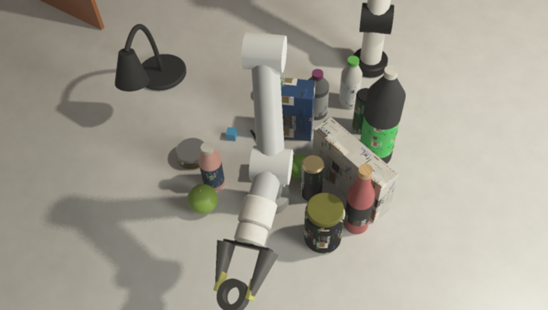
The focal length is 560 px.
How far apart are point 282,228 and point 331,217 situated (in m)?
0.185

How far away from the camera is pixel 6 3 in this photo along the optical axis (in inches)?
75.20

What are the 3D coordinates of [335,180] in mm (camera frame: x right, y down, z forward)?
(153, 64, 1408)

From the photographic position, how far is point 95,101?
1.632m

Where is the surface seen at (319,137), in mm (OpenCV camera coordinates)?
(109, -41, 1347)

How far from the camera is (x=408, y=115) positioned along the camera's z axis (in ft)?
5.144

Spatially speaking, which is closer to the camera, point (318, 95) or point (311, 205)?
point (311, 205)

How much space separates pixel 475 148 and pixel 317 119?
1.407 feet

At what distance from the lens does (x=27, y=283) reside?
1302 mm

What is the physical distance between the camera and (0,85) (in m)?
1.682

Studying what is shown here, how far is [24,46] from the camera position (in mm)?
1781

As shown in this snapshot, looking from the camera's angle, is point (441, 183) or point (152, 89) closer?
point (441, 183)

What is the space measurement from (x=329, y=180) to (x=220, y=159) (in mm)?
286

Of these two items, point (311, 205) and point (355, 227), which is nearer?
point (311, 205)

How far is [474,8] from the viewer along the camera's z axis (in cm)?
182.9

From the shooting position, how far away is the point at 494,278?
1.277 m

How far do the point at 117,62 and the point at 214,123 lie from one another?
0.309 meters
